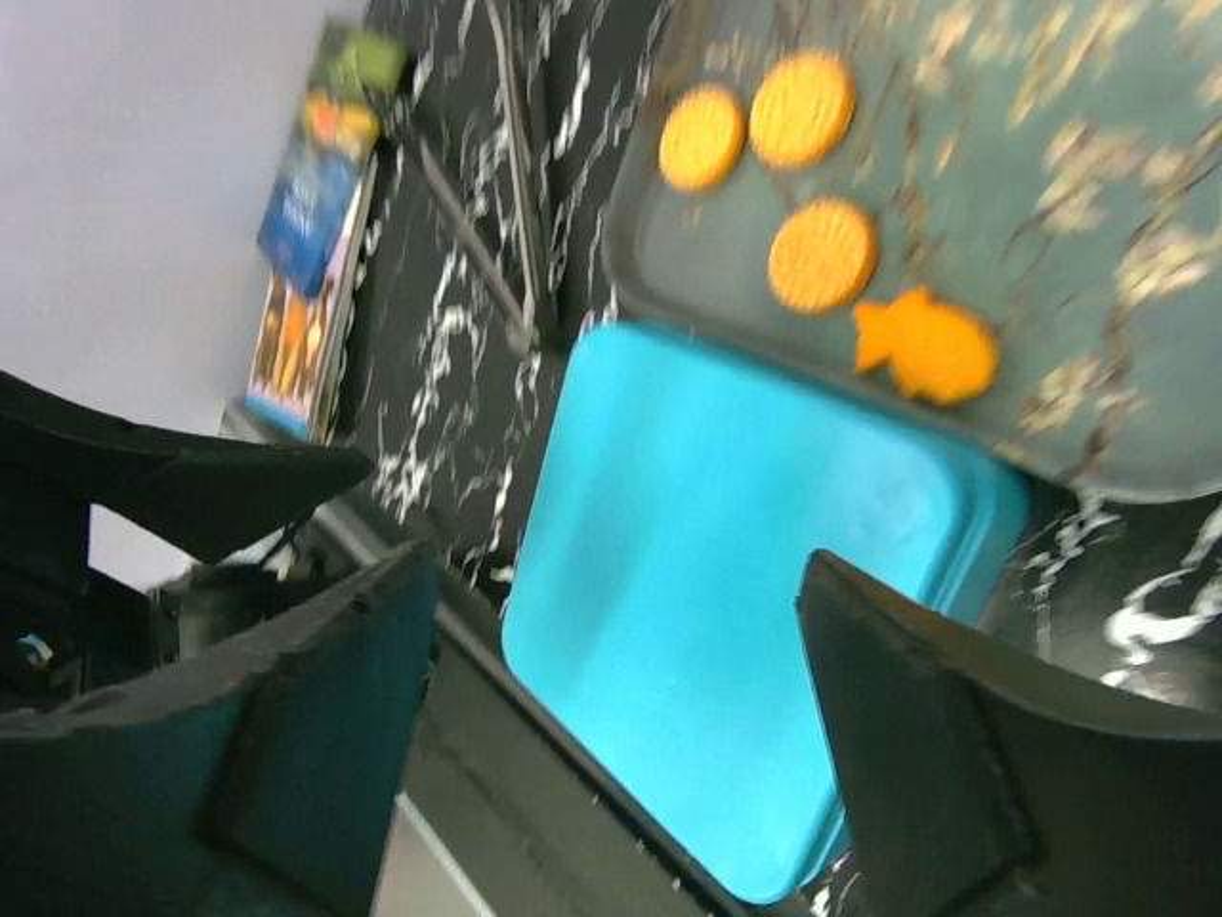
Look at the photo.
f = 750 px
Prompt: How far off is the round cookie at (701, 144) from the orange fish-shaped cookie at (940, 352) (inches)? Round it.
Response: around 6 inches

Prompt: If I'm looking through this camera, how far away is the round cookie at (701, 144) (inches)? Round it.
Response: around 14 inches

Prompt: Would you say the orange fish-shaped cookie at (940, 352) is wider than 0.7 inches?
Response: yes

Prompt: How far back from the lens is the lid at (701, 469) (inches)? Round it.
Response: around 12 inches

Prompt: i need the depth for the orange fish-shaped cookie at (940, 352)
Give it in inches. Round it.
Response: around 11 inches

